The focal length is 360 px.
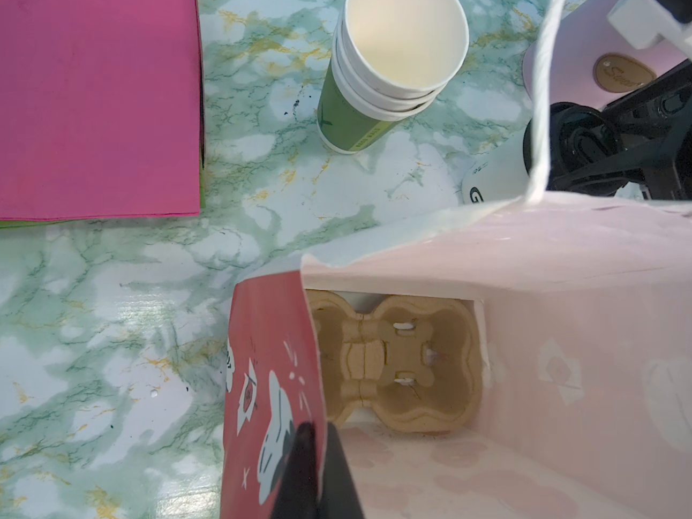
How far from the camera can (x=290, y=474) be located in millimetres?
76

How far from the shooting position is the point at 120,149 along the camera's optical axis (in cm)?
24.7

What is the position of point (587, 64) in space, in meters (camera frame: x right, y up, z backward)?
(0.246, 0.190, -0.392)

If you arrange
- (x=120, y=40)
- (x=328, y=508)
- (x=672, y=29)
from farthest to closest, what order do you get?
(x=120, y=40) > (x=672, y=29) > (x=328, y=508)

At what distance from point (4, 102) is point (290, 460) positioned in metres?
0.308

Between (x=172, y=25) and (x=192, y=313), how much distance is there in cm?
23.1

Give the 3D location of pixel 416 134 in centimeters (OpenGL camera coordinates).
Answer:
(7.4, 12.9, -39.9)

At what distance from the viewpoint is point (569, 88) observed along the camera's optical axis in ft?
1.383

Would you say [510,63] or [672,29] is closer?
[672,29]

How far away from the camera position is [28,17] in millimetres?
238

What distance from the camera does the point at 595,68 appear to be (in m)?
0.389

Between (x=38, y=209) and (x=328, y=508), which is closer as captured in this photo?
(x=328, y=508)

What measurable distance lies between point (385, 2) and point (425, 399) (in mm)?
284

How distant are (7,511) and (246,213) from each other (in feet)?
0.915

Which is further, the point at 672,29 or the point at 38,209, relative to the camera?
the point at 38,209

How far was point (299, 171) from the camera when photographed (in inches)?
13.85

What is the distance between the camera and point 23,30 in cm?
23.5

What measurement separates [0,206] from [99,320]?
0.109 meters

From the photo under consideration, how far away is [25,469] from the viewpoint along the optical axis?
0.840 ft

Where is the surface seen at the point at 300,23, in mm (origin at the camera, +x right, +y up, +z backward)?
(-50, 236, -368)

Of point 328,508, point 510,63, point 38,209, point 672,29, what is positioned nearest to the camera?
point 328,508

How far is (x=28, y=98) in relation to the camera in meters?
0.230

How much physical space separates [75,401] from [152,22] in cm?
29.6
